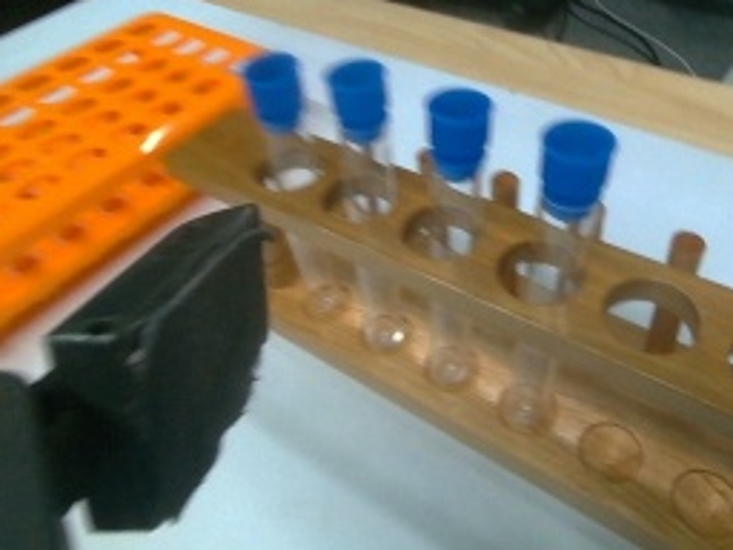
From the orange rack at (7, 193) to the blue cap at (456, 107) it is 22 centimeters.
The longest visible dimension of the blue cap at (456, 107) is 2 centimeters.
